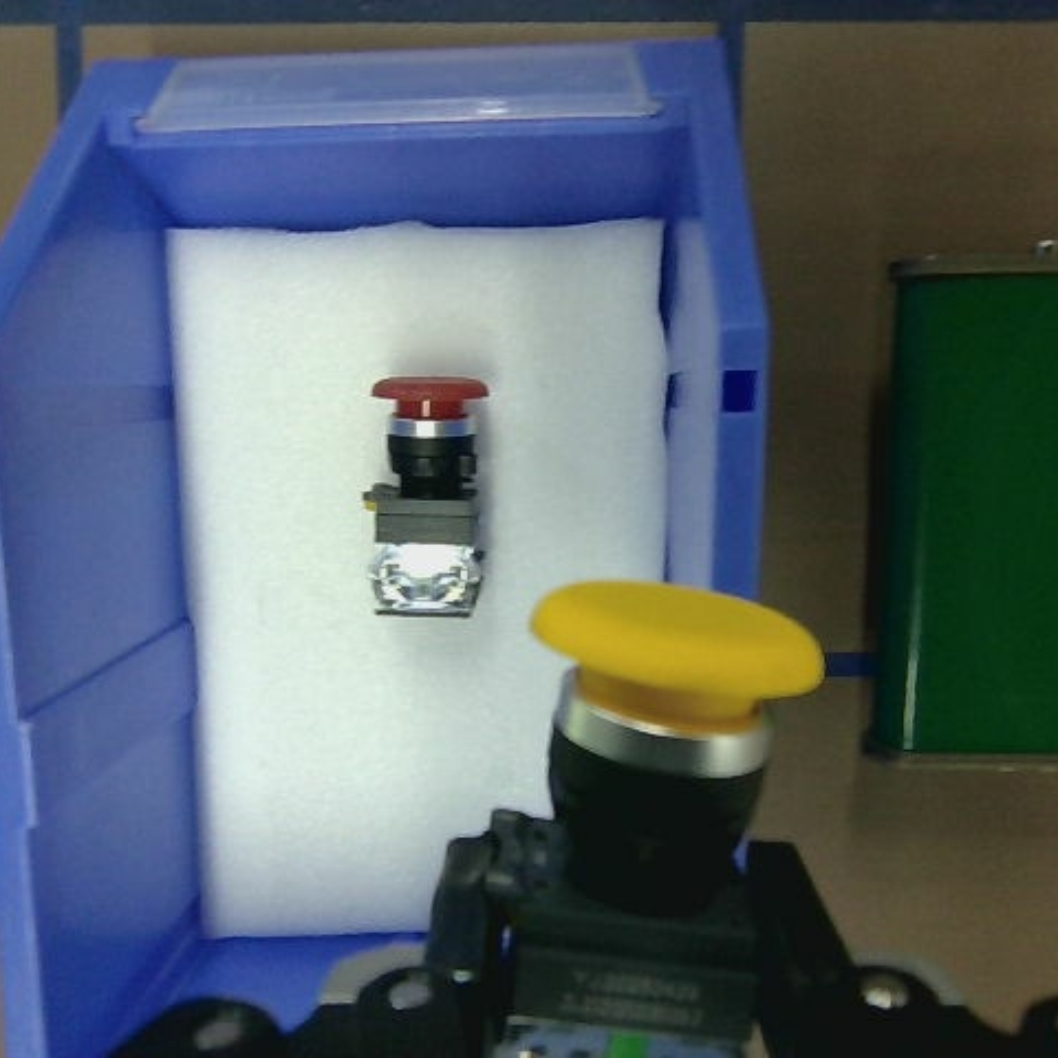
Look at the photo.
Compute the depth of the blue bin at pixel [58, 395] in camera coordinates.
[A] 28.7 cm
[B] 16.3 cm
A

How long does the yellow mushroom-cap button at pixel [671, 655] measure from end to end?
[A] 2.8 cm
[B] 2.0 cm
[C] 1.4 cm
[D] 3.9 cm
D

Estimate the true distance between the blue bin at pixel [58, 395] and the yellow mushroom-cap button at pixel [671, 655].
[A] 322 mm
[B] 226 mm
B

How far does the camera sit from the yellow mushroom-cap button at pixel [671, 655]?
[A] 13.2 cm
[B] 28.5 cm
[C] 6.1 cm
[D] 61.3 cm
A

